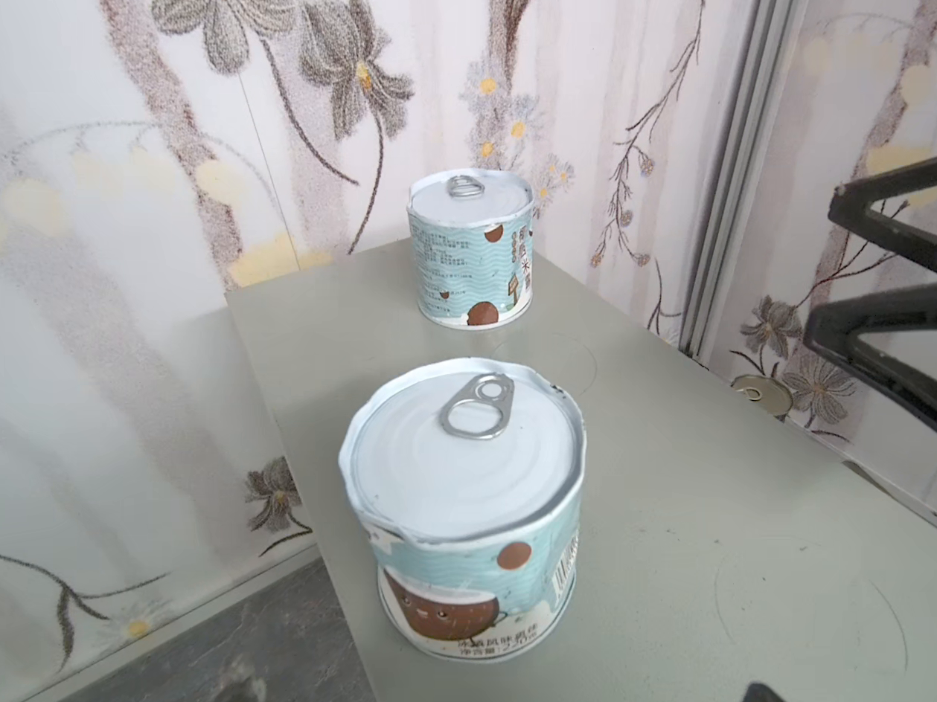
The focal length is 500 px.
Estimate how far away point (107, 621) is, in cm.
53.5
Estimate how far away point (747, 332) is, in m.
0.81
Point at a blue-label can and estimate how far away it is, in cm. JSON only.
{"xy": [469, 208], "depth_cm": 27.7}
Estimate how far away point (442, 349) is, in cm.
28.9
